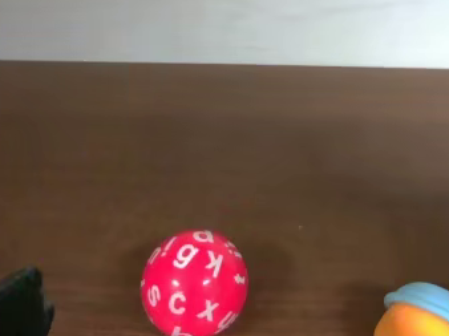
Which way in the image would the blue cap near column 420, row 294 need to slide to cover the ball, left or right?
Answer: left
Tap the blue cap near column 420, row 294 on its left side, camera view. Does the blue cap near column 420, row 294 end up farther or closer, relative to the ball?
Answer: farther
